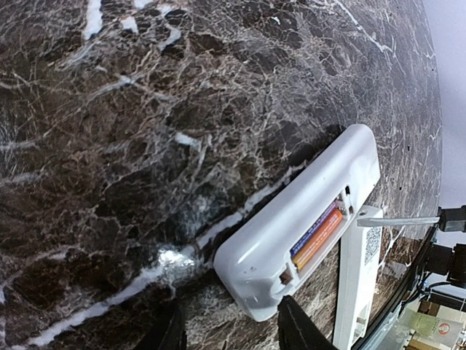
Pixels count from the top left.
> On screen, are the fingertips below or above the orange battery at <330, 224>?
below
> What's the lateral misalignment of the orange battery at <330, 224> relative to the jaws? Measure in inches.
2.0in right
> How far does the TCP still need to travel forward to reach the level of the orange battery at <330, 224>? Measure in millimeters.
around 38mm
